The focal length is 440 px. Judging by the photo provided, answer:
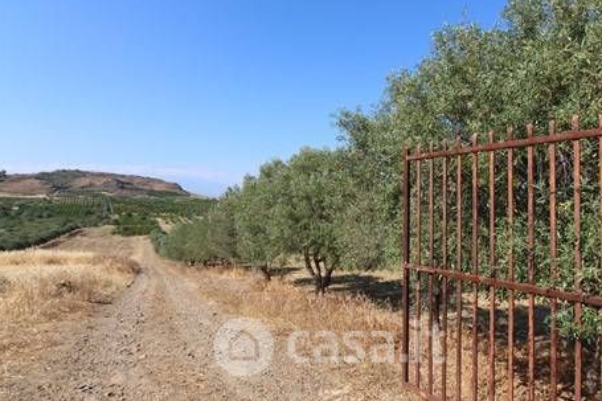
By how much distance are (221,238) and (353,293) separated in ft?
40.3

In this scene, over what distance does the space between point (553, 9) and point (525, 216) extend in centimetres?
276

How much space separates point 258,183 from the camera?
856 inches

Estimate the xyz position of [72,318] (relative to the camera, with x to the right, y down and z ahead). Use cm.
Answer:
(-573, 297, 1142)

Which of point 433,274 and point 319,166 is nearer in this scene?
point 433,274

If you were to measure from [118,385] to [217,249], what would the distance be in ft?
73.5

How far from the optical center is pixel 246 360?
278 inches

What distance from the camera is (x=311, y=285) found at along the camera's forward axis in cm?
2112

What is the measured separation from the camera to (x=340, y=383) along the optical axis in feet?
19.1

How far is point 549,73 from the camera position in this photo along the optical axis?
15.2 feet

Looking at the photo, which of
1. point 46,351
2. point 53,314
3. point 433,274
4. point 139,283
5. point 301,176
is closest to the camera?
point 433,274

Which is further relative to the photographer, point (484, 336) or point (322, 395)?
point (484, 336)

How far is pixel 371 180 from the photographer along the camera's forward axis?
32.4ft

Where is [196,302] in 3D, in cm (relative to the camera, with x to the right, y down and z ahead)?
(-330, 325, 1418)

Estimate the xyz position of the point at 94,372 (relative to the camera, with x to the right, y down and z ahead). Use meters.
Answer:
(-3.13, 2.63, 6.90)

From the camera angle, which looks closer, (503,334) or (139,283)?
(503,334)

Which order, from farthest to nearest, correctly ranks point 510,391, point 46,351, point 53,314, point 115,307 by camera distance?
1. point 115,307
2. point 53,314
3. point 46,351
4. point 510,391

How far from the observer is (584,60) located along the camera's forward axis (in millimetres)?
4156

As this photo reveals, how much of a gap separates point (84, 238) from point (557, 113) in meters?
68.7

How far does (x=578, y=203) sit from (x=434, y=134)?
3.44m

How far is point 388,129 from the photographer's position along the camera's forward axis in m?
8.43

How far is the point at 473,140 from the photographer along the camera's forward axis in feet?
13.3

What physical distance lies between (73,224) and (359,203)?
75547mm
